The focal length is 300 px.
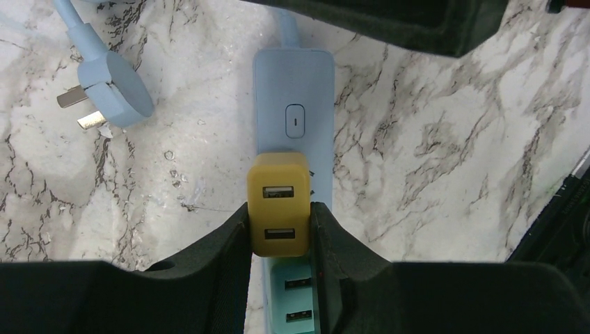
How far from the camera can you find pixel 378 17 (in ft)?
0.172

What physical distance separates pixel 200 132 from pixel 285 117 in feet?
0.189

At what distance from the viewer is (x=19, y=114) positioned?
0.167 m

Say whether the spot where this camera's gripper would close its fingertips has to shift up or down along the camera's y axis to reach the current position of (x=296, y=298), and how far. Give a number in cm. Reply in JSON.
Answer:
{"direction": "down", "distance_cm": 4.0}

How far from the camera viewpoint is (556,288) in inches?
1.29

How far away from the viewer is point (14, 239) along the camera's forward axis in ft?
0.600

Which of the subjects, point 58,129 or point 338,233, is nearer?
point 338,233

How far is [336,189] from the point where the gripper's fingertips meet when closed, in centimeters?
6.9

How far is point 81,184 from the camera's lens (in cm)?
18.1

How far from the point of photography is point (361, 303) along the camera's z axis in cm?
5.0

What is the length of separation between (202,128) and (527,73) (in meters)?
0.226

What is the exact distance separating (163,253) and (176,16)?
14.7 cm

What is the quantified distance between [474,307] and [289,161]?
9.8cm

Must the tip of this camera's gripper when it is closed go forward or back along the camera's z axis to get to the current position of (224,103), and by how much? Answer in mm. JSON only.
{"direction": "forward", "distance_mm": 34}

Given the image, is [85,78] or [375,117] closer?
[85,78]

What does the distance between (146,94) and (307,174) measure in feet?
0.367

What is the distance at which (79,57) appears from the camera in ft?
0.541

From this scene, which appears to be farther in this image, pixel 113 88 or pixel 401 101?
pixel 401 101

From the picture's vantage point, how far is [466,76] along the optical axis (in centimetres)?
20.5

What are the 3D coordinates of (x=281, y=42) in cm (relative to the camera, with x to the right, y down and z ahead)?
(-0.9, -7.1, 16.6)

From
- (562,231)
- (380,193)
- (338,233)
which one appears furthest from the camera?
(562,231)

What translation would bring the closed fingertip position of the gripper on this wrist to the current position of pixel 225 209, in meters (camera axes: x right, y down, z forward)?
(-0.041, 0.008, 0.051)

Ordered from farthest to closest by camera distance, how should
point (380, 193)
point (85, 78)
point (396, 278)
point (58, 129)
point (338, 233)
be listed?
point (380, 193) → point (58, 129) → point (85, 78) → point (338, 233) → point (396, 278)

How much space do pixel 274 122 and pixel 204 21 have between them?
0.072 meters

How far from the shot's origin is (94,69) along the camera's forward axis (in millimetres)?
139

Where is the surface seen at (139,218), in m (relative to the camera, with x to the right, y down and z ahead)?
(-0.102, 0.031, 0.192)

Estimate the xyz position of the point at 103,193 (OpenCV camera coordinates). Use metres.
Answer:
(-0.120, 0.014, 0.185)
